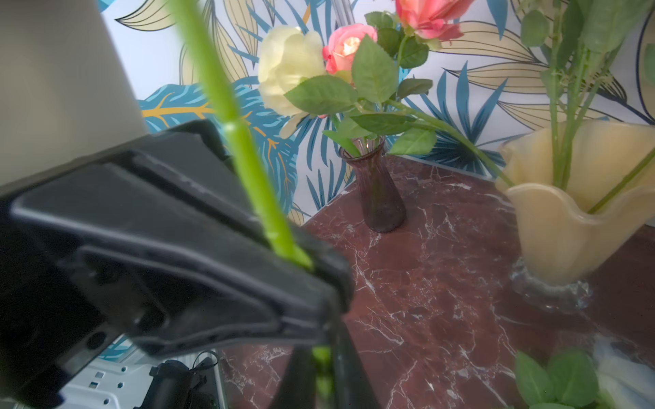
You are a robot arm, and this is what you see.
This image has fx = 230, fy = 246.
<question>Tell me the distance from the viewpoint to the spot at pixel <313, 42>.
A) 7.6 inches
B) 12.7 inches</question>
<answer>A) 7.6 inches</answer>
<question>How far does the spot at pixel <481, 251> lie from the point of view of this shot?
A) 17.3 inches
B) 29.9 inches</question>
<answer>A) 17.3 inches</answer>
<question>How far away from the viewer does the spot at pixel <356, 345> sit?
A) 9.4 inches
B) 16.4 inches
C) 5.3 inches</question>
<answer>B) 16.4 inches</answer>
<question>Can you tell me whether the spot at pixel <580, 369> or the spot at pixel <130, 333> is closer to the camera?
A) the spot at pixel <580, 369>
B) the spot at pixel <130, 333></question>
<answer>B) the spot at pixel <130, 333></answer>
